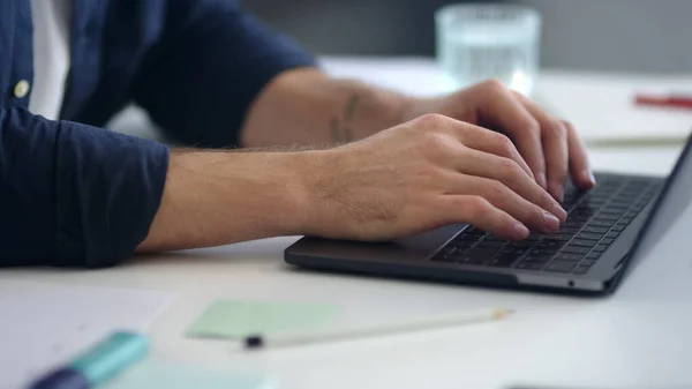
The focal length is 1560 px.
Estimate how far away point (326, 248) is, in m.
1.01
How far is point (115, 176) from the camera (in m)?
1.00
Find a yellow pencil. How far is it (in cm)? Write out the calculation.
Location: (376, 328)
Edges: (245, 344), (512, 312)
Size in pixels = sqrt((512 - 245)**2 + (344 - 312)**2) = 269 px
Physical size ~ 15.6 cm
Distance = focal length * physical size / size in pixels = 1560 * 15.6 / 269 = 90.5 cm
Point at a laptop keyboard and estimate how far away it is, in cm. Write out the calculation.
Location: (571, 236)
Edges: (433, 259), (661, 185)
Size in pixels = sqrt((661 - 433)**2 + (259 - 185)**2) = 240 px
Physical size ~ 15.7 cm
Distance = focal length * physical size / size in pixels = 1560 * 15.7 / 240 = 102.0 cm
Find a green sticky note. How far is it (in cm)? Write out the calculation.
Location: (260, 319)
Edges: (193, 323), (336, 313)
Size in pixels = sqrt((336 - 193)**2 + (323 - 313)**2) = 143 px
Physical size ~ 8.5 cm
Distance = focal length * physical size / size in pixels = 1560 * 8.5 / 143 = 92.7 cm
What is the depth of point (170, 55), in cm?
146.0
